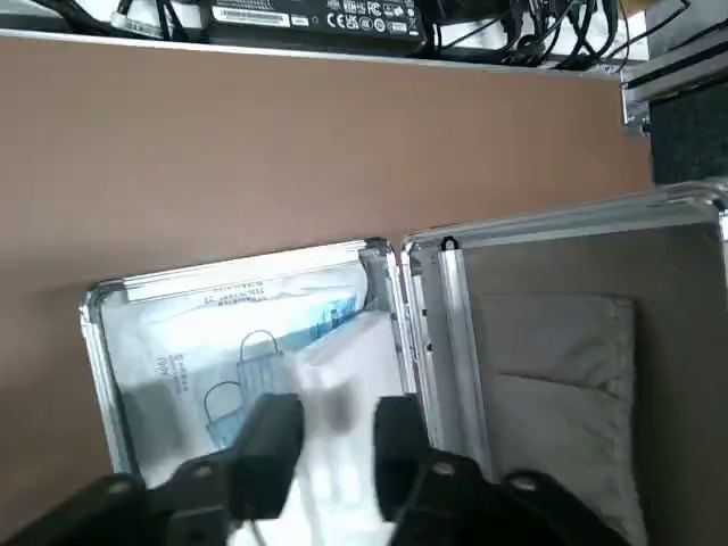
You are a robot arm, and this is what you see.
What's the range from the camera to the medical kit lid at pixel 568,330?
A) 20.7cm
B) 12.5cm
A) 20.7cm

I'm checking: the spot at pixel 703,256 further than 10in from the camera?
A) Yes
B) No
B) No

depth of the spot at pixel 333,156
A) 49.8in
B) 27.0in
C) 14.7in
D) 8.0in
C) 14.7in

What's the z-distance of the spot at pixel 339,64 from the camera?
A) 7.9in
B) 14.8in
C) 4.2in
B) 14.8in

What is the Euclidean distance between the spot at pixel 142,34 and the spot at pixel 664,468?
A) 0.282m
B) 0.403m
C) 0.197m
B) 0.403m

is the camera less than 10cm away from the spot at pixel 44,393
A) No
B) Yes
A) No

